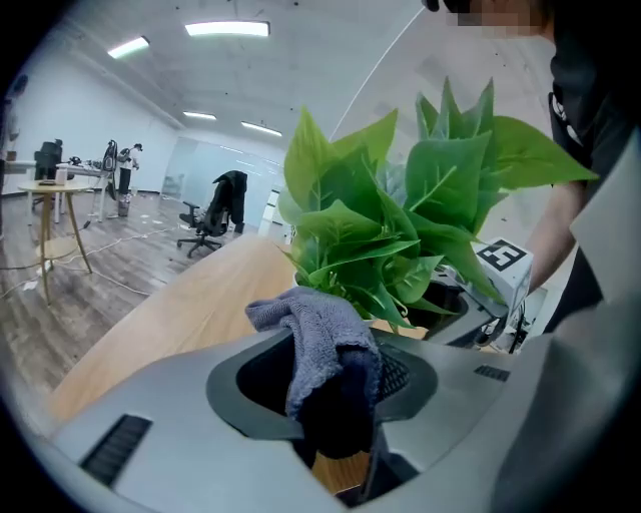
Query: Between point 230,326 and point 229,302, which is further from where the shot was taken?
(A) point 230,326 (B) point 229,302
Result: B
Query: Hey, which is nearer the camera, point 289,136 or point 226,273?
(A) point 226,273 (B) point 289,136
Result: A
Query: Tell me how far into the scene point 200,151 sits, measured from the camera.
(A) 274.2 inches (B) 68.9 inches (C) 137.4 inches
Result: C
